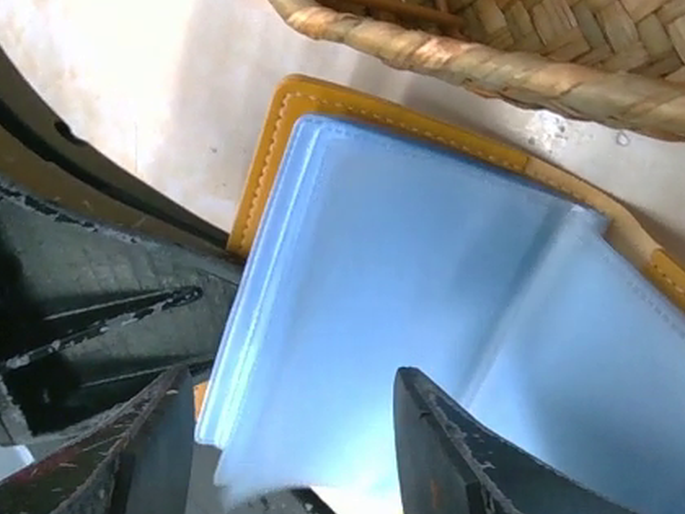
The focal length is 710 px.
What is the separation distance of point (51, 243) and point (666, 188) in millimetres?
133

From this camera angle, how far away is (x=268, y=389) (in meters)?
0.16

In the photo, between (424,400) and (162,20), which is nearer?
(424,400)

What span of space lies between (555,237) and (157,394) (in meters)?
0.09

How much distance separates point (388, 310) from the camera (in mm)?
153

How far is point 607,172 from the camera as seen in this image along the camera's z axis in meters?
0.15

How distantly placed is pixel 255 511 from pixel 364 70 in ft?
0.49

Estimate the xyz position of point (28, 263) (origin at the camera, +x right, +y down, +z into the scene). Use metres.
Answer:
(-0.074, 0.002, 0.162)

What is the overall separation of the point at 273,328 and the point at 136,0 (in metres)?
0.17

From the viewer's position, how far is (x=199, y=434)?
0.533 ft

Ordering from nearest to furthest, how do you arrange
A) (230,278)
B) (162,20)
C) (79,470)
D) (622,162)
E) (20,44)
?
(79,470)
(622,162)
(230,278)
(162,20)
(20,44)

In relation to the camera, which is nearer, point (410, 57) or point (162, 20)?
point (410, 57)

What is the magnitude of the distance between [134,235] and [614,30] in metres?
0.11

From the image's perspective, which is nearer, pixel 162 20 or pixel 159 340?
pixel 159 340

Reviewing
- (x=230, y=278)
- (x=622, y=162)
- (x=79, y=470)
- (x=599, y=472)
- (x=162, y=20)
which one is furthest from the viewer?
(x=162, y=20)

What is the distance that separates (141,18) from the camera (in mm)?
262

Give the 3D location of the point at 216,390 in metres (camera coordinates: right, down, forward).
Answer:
(-0.029, 0.031, 0.159)

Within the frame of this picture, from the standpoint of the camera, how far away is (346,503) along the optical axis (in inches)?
8.30

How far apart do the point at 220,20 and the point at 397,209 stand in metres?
0.12

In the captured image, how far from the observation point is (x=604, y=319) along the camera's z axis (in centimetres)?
13.2

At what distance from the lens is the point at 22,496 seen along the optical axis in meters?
0.08

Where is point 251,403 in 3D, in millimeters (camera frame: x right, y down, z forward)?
(-21, 33, 158)

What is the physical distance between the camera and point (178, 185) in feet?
0.84
